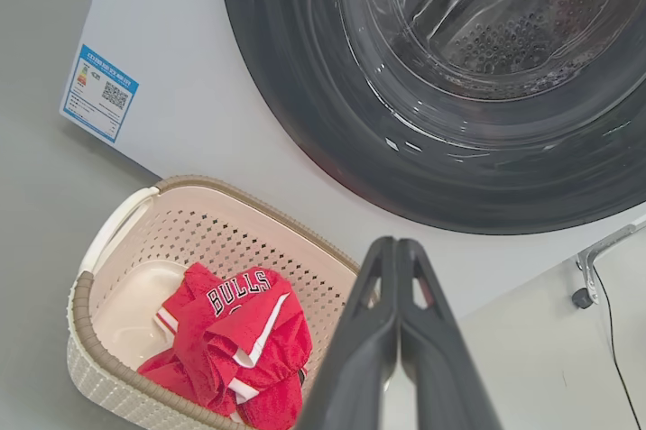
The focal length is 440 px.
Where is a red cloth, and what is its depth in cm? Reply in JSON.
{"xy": [230, 365], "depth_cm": 35.6}
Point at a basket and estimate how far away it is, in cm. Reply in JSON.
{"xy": [186, 221], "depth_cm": 44.4}
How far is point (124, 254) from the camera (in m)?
0.386
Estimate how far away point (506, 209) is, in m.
0.425
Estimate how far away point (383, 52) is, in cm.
42.1
